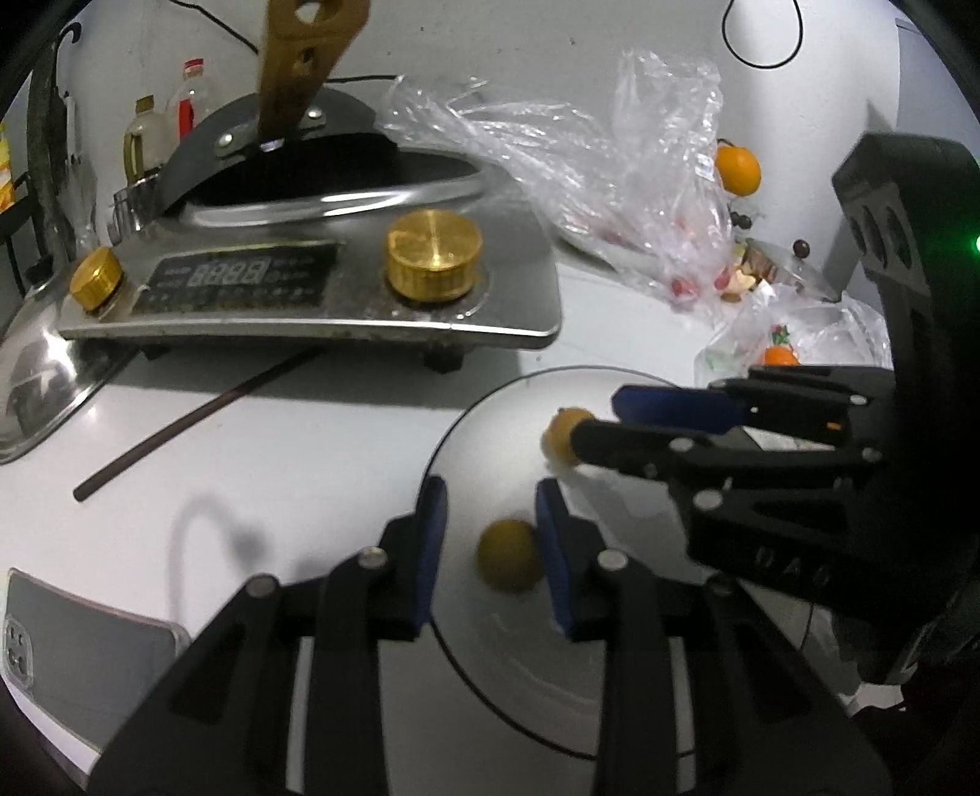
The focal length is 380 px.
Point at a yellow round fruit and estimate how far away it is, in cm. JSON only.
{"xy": [508, 562], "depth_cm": 11.3}
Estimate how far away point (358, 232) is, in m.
0.175
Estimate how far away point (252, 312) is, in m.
0.138
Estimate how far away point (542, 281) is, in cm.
16.3
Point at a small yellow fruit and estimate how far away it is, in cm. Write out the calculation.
Location: (559, 432)
Edge pixels: (556, 460), (576, 407)
Size in the image = sqrt((576 - 556)^2 + (460 - 407)^2) = 57 px
Physical size: about 2.5 cm
Distance = focal length * physical size / size in the image = 380 * 2.5 / 57 = 16.7 cm
